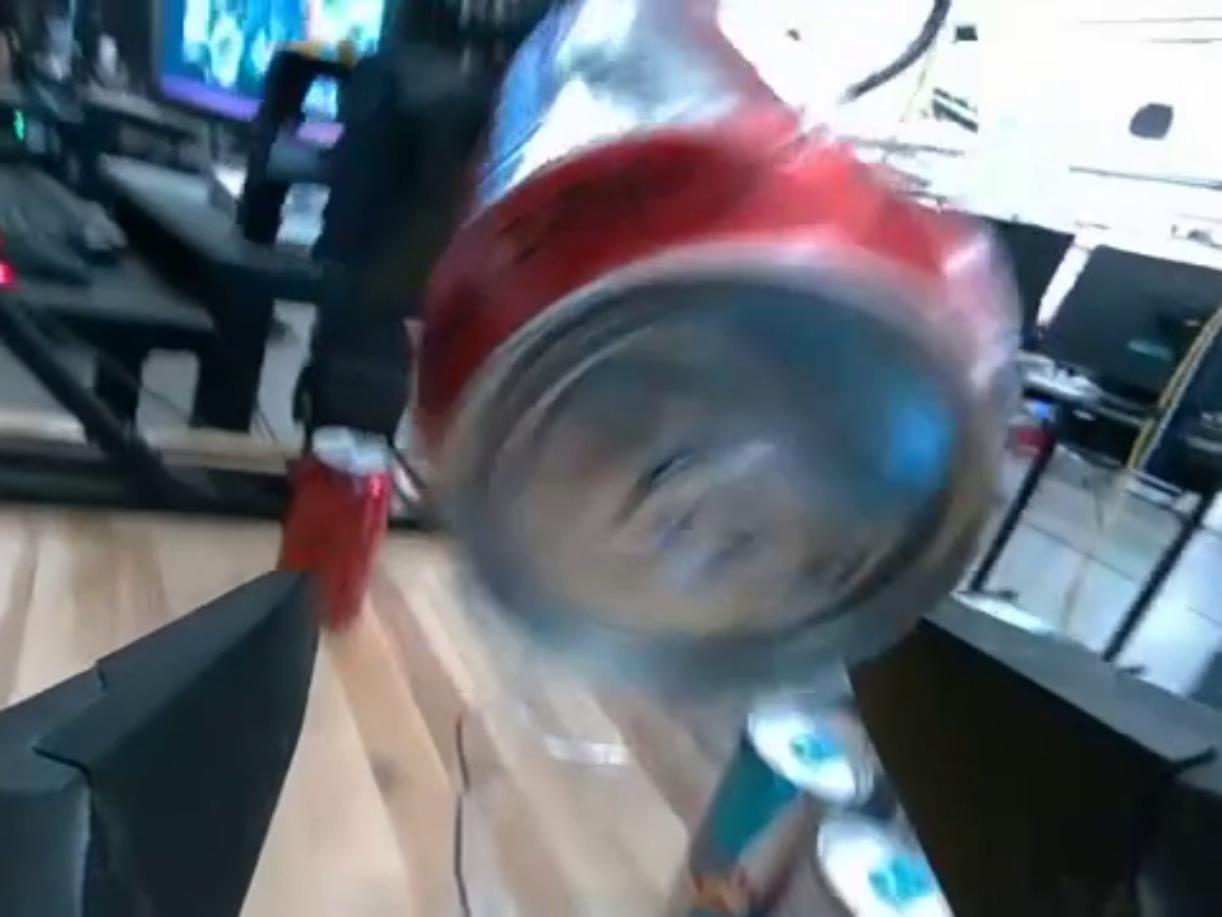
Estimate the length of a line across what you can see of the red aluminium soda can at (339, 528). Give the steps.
Actual size ≈ 6.6 cm
Endpoints: (285, 519), (383, 536)
Size in the image = √((383 − 285)² + (536 − 519)²) = 99 px
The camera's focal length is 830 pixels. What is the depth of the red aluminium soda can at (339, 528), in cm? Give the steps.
Distance = focal length × actual size ÷ size in the image = 830 × 6.6 ÷ 99 = 55.3 cm
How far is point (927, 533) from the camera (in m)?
0.084
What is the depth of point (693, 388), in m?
0.080
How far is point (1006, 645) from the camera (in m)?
0.081
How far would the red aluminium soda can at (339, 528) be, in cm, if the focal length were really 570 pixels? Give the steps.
Distance = focal length × actual size ÷ size in the image = 570 × 6.6 ÷ 99 = 38.0 cm
